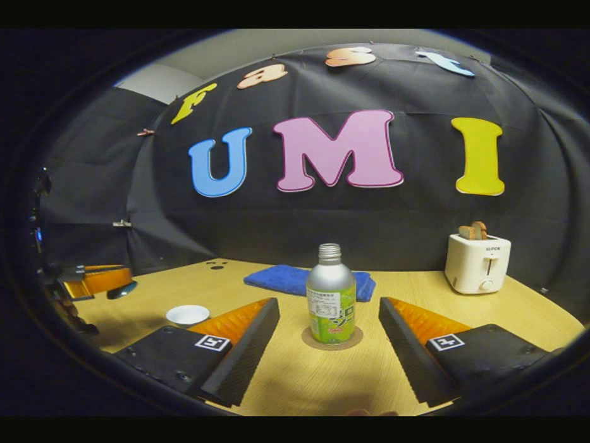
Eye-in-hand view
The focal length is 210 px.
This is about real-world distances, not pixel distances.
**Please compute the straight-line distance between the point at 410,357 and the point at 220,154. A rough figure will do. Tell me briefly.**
Estimated: 32in.

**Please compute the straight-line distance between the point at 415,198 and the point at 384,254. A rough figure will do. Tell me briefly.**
Estimated: 8in.

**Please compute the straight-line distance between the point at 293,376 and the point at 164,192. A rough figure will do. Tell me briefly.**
Estimated: 40in.

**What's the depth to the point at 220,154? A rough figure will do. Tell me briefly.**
27in.

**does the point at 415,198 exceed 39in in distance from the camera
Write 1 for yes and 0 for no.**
0

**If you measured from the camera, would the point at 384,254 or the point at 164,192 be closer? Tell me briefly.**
The point at 384,254 is the nearer one.

